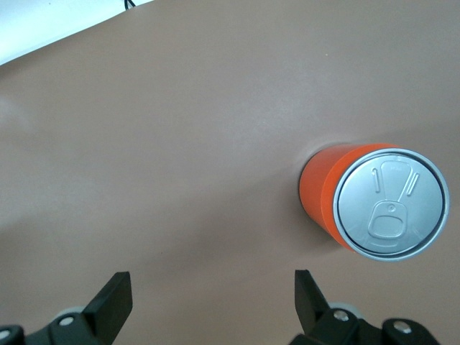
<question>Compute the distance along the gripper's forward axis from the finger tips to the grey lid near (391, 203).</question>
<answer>About 22.8 cm.</answer>
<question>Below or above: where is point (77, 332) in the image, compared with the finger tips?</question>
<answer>In the image, point (77, 332) is below the finger tips.</answer>
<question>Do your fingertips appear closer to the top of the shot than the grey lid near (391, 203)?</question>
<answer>No.</answer>
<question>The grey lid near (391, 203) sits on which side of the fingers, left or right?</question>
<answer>Right, no doubt.</answer>
